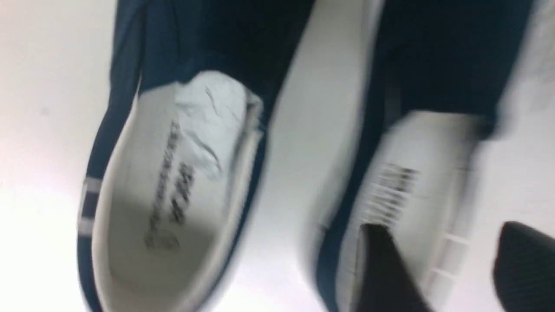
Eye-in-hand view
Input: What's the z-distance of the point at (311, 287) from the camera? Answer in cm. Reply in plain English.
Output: Seen from the camera, the point at (311, 287) lies at a depth of 25.8 cm.
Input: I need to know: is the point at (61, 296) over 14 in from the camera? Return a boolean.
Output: False
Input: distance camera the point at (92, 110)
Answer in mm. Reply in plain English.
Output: The point at (92, 110) is at a depth of 219 mm.
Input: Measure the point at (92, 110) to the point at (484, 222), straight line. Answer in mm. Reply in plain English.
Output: The point at (92, 110) and the point at (484, 222) sit about 260 mm from each other.
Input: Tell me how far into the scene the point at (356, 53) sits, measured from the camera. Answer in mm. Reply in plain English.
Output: From the lens, the point at (356, 53) is about 234 mm away.
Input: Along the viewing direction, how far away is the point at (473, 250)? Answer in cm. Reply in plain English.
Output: The range from the camera to the point at (473, 250) is 27.4 cm.
